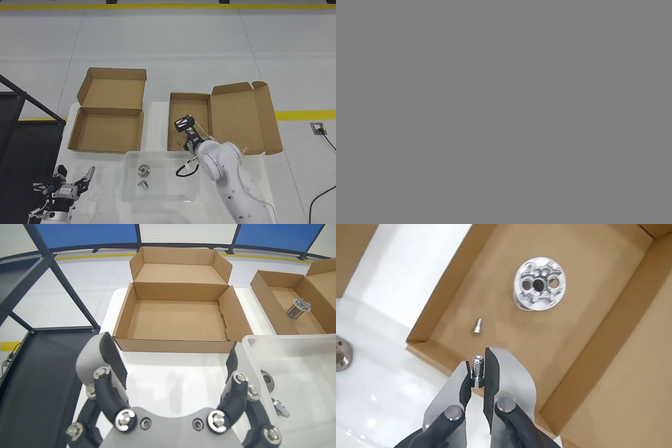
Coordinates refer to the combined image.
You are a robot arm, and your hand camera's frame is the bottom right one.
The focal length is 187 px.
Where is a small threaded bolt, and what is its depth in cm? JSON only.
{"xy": [476, 371], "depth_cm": 12.0}
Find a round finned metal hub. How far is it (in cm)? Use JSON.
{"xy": [540, 284], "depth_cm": 21.3}
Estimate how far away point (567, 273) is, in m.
0.264
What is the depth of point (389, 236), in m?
0.258
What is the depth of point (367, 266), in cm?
26.2
